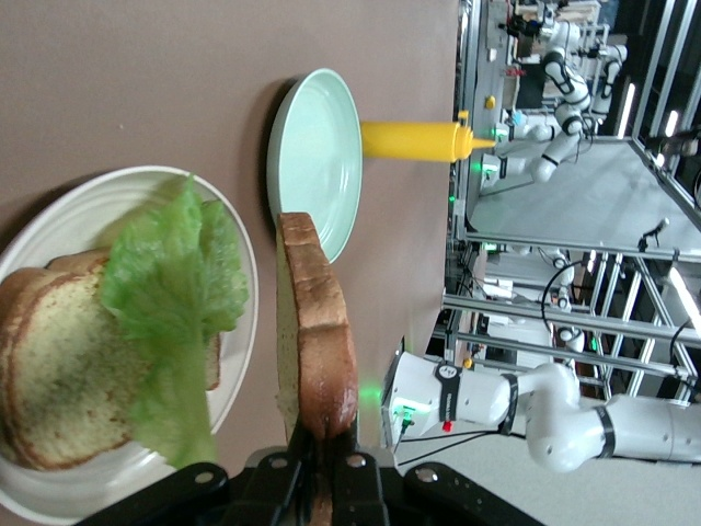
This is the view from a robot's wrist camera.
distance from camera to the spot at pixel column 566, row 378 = 94.8 cm
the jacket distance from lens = Not visible
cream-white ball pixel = Not in view
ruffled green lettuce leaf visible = True
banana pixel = Can't see any banana
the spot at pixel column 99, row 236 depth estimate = 23.6 cm
